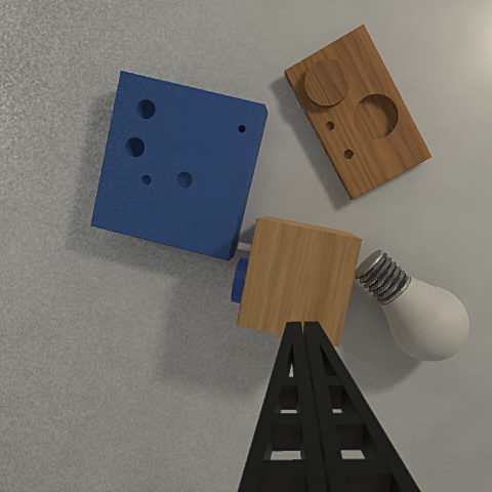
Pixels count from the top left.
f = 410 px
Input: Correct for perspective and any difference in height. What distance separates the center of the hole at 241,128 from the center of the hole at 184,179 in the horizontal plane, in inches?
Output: 2.0in
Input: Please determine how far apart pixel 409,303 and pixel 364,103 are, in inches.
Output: 5.3in
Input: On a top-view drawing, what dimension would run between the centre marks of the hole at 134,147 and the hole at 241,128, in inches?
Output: 2.8in
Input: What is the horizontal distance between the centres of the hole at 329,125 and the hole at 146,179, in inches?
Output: 4.9in
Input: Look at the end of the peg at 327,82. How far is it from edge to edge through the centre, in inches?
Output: 1.1in
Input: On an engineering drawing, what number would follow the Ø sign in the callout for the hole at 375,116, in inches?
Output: 1.1in
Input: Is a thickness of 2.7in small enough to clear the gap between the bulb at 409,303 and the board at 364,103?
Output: no
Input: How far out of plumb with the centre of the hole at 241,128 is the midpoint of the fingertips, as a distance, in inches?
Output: 3.6in
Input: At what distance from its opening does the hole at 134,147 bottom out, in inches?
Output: 0.5in
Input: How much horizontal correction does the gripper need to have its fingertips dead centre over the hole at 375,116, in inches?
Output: 4.1in
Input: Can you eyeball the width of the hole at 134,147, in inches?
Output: 0.5in
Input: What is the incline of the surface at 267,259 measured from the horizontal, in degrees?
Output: 0 degrees
